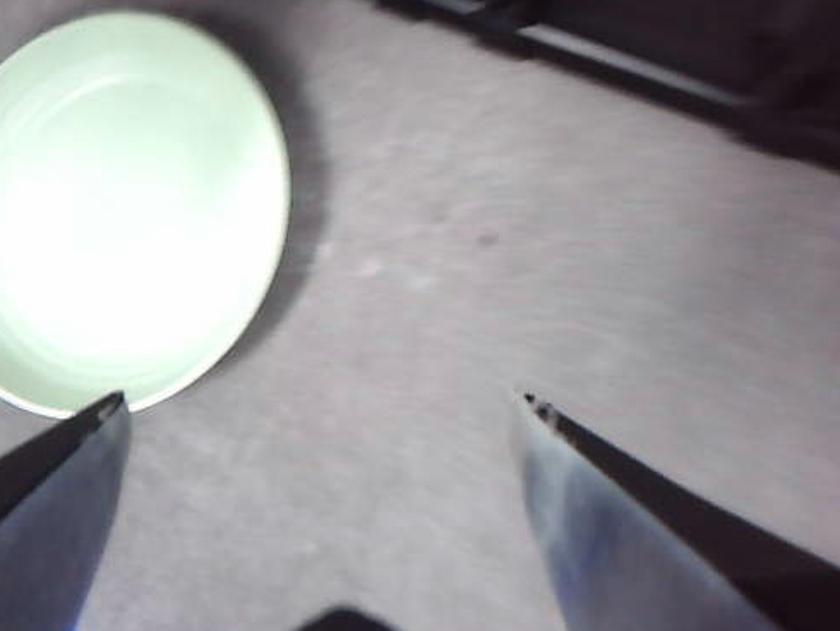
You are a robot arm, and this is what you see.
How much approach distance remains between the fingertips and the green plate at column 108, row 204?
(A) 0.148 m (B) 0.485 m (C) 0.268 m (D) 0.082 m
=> (C)
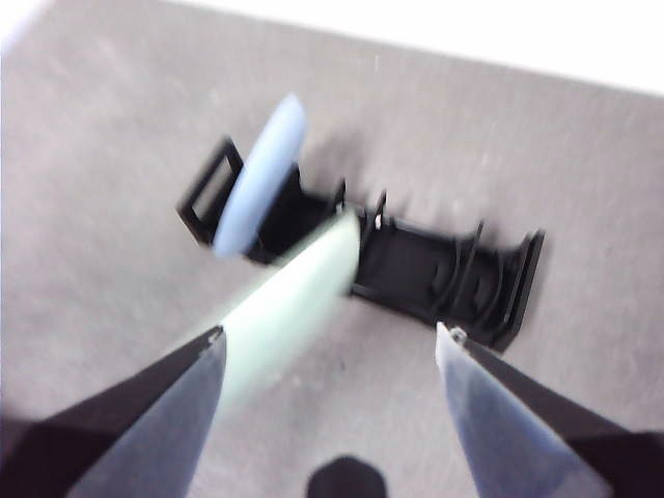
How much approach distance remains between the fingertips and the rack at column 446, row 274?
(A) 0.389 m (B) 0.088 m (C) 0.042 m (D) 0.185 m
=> (A)
